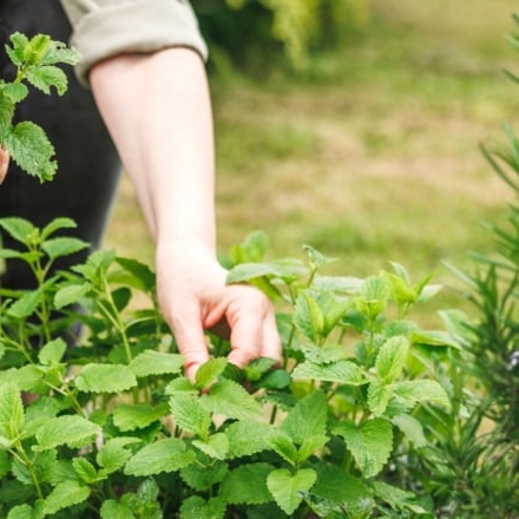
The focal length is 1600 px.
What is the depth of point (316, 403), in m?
1.33
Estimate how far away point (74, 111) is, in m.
1.95
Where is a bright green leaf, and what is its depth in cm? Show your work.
Location: (332, 373)
Edge pixels: (293, 369), (366, 375)
Size in the image = √((366 - 293)² + (375 - 369)²) = 73 px
Actual size ≈ 6.0 cm
Distance from the camera = focal length × actual size / size in the image = 1600 × 6.0 / 73 = 131.5 cm
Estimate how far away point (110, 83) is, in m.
1.75
